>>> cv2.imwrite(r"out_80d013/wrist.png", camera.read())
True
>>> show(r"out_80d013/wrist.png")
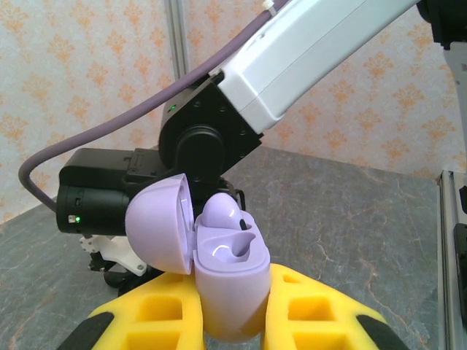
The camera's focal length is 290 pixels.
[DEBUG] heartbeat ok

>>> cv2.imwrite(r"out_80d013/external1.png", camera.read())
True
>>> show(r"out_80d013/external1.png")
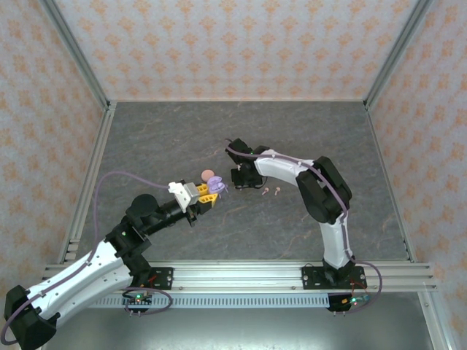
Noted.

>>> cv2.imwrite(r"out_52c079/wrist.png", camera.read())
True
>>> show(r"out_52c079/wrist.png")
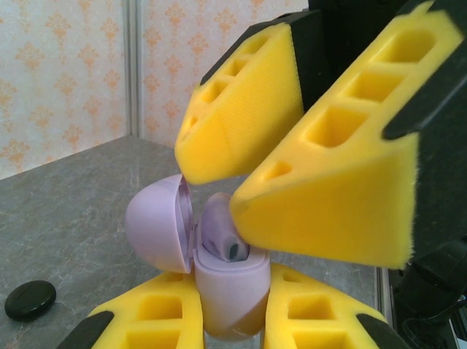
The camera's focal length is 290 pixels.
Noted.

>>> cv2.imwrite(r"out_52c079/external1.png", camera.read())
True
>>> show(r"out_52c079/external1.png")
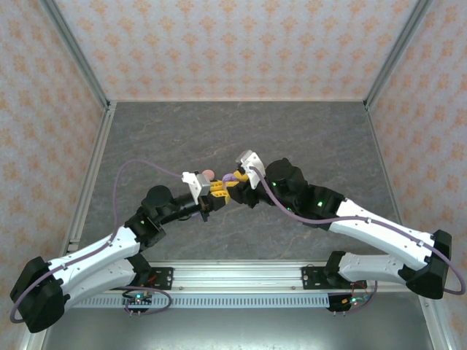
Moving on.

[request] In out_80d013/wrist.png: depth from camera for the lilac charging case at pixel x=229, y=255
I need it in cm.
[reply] It's roughly 7.7 cm from the lens.
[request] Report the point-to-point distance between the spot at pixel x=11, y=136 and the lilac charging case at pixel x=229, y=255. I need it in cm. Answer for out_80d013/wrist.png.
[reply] 64.8 cm
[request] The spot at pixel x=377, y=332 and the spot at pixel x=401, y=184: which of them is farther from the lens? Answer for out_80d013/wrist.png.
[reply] I think the spot at pixel x=401, y=184.
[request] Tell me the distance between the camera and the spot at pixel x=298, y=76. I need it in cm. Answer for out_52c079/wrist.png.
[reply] It's roughly 10.8 cm from the lens.
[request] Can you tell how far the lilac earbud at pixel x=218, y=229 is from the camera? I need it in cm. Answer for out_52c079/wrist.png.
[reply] Close to 7.5 cm.
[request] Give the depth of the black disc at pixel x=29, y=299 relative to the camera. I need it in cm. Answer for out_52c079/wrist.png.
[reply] 32.5 cm, roughly.
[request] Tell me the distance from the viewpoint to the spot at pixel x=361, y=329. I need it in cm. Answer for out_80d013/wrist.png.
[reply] The depth is 5.6 cm.
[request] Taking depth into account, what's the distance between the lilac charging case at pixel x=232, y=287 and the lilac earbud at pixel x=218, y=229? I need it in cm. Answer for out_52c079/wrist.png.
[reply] Close to 1.5 cm.
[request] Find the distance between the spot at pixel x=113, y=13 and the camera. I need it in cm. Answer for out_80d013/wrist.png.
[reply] Maybe 68.0 cm.
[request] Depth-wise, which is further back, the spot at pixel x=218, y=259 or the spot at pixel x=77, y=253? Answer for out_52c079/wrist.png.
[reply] The spot at pixel x=77, y=253 lies farther out.
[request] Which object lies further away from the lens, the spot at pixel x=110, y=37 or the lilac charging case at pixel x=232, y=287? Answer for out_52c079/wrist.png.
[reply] The spot at pixel x=110, y=37 is more distant.
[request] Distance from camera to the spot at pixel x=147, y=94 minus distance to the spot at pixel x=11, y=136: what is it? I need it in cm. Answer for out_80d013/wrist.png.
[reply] Just about 26.7 cm.
